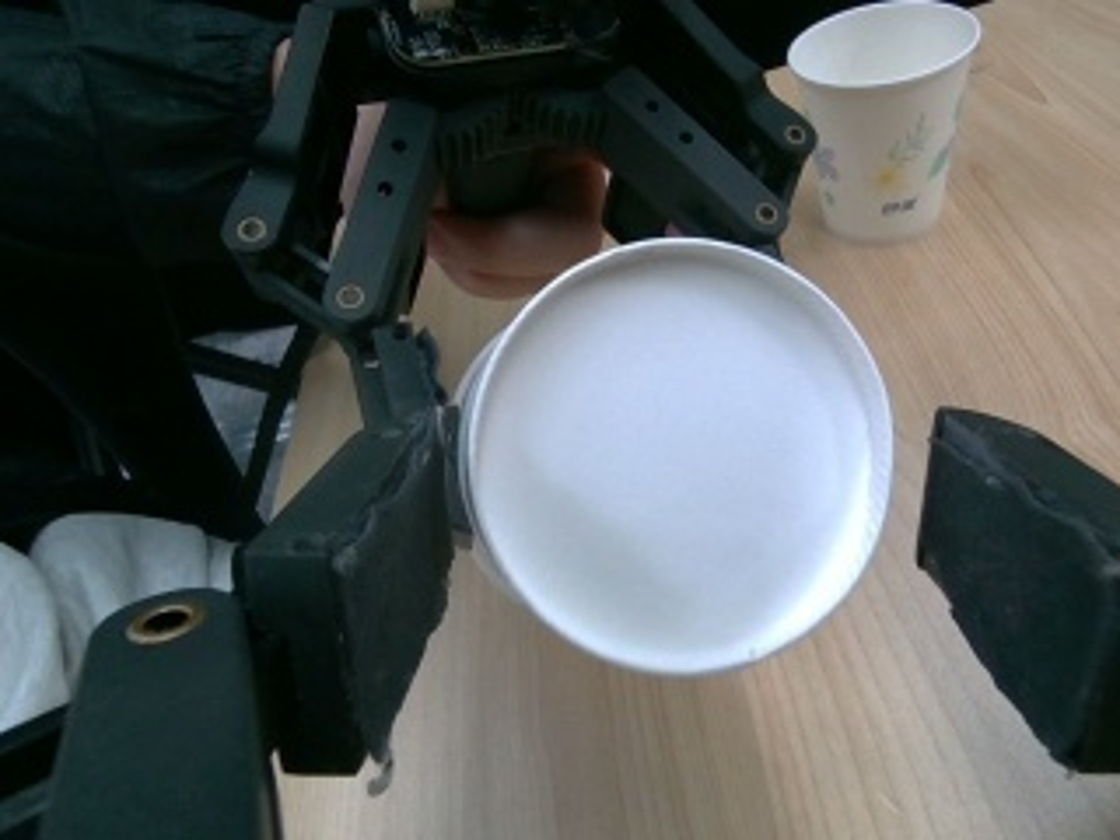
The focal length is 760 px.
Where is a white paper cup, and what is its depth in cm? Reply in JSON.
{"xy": [673, 449], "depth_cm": 9.6}
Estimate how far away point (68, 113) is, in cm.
25.5
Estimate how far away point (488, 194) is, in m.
0.183
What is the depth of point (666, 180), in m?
0.158
